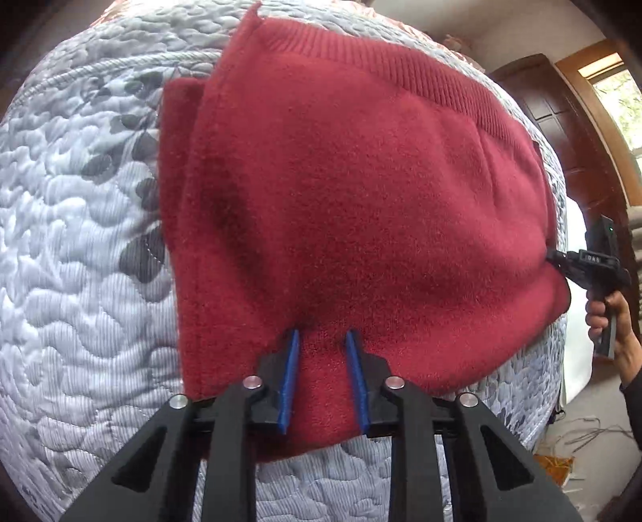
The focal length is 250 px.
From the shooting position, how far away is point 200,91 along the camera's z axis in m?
0.10

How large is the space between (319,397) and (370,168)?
124mm

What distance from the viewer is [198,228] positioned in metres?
0.10

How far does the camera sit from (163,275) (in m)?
0.10

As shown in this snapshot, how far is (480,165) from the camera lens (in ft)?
0.56

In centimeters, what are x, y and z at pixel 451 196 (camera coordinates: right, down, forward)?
(9.2, -5.3, 14.9)

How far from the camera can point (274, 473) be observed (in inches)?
3.79

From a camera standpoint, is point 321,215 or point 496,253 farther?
point 496,253

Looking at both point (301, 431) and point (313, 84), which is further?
point (313, 84)

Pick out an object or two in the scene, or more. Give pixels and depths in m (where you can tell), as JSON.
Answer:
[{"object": "red knit garment", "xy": [361, 209], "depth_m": 0.125}, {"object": "grey quilted bedspread", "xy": [80, 281]}]

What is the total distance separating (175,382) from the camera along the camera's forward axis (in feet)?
0.30

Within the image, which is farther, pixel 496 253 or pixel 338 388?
pixel 496 253

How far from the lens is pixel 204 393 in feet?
0.29

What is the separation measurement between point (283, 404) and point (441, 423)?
0.05m

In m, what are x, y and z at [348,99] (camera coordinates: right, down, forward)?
(0.018, -0.114, 0.131)

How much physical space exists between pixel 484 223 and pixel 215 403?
0.21 metres

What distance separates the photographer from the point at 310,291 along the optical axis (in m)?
0.12

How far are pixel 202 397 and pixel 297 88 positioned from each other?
0.575 feet
